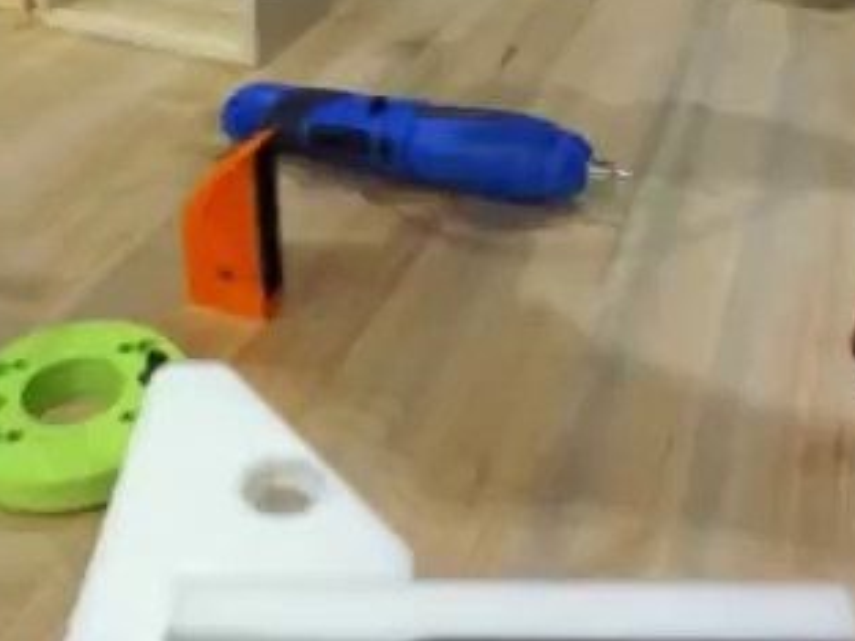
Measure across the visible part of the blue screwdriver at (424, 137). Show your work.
Actual span ≈ 4.2 cm
Edge pixels: (416, 181), (431, 103)
Apparent span = sqrt((431 - 416)^2 + (181 - 103)^2) = 79 px
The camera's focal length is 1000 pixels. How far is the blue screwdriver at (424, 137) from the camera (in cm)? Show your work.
Distance from the camera = focal length * actual span / apparent span = 1000 * 4.2 / 79 = 53.2 cm
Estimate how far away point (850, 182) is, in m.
0.56
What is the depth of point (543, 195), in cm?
51.4
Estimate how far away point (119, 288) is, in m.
0.47
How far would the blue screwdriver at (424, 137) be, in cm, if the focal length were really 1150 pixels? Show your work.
Distance from the camera = focal length * actual span / apparent span = 1150 * 4.2 / 79 = 61.1 cm
